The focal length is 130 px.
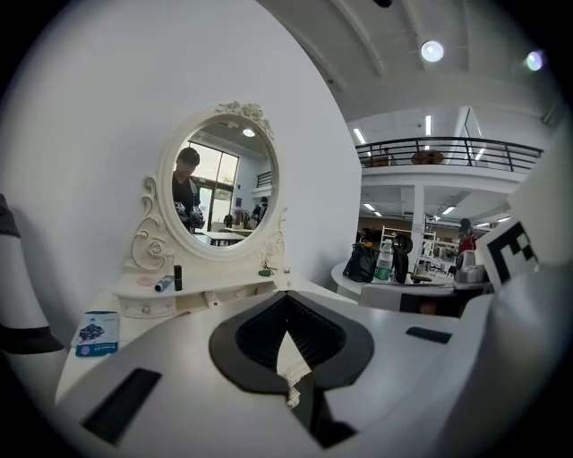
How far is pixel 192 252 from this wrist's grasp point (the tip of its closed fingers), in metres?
0.46

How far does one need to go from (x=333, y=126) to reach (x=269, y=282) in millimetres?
1340

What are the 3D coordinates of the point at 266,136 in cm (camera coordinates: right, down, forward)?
(-8.6, -42.6, 55.6)

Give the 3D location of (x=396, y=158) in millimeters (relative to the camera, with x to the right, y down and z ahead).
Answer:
(3185, -1994, 2988)

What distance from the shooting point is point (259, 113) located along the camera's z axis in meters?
0.49

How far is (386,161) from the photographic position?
3.08m

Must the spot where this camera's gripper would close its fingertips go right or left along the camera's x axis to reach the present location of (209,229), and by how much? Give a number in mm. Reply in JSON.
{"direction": "left", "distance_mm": 292}

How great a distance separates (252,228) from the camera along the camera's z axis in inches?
23.78

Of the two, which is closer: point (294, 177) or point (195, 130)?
point (195, 130)

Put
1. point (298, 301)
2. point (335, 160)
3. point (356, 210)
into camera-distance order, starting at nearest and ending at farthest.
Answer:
point (298, 301) < point (335, 160) < point (356, 210)

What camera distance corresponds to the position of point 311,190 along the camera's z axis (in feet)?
2.79

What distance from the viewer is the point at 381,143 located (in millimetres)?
3154

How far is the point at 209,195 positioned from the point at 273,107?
1.799ft

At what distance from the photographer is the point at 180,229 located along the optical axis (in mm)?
387

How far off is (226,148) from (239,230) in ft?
1.13

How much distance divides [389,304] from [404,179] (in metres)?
3.97

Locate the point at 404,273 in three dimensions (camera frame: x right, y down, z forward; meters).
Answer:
(0.898, 0.341, 0.799)

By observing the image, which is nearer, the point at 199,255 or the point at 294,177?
the point at 199,255

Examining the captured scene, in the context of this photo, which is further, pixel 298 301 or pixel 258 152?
pixel 258 152

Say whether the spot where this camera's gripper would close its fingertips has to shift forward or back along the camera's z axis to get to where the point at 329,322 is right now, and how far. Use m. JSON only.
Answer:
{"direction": "back", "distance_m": 0.046}

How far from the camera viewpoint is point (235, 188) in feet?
1.74

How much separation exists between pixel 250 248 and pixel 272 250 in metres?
0.13

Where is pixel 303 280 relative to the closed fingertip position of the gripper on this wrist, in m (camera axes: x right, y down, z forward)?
(0.101, 0.261, 0.669)

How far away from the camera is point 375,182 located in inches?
122.86

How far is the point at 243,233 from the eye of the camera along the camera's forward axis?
57.8cm

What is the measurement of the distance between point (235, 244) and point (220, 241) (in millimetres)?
64

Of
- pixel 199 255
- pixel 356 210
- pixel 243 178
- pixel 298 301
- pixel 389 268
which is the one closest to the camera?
pixel 298 301
